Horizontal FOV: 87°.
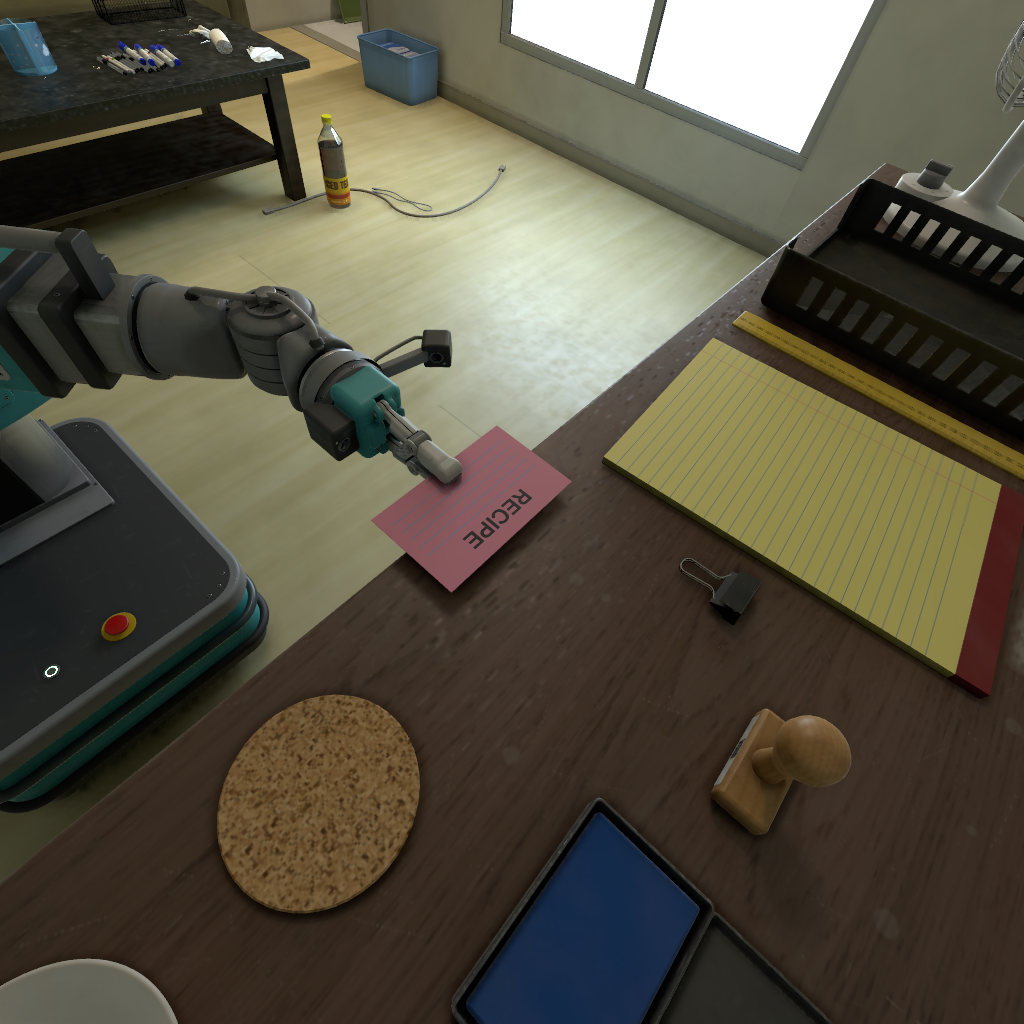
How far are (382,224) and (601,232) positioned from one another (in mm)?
892

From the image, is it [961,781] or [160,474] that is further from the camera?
[160,474]

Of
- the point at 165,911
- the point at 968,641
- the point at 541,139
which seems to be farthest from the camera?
the point at 541,139

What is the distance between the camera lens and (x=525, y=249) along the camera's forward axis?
2.093 metres

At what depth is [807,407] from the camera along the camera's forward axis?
0.486 m

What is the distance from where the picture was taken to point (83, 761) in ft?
2.855

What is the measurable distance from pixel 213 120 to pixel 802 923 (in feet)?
9.427

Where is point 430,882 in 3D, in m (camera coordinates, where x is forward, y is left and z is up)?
(0.264, 0.040, -0.183)

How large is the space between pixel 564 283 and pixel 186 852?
203.5 centimetres

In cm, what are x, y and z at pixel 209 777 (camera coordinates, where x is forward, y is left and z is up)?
(28.0, 15.9, -13.9)

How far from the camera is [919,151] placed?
5.784 feet

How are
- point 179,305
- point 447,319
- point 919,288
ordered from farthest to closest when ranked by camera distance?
point 447,319 > point 919,288 > point 179,305

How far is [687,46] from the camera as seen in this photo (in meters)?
2.042

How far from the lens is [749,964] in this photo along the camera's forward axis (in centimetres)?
25.6

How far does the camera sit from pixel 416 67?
8.661 feet

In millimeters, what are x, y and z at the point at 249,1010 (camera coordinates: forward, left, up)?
(232, 114, -216)

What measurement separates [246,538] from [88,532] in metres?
0.346

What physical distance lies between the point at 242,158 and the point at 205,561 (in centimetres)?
180.0

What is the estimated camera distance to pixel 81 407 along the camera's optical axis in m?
1.421

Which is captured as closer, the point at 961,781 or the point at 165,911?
the point at 165,911

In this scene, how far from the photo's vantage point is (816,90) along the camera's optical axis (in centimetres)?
186.8

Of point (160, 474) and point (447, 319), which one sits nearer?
point (160, 474)

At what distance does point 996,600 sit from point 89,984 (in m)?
0.564
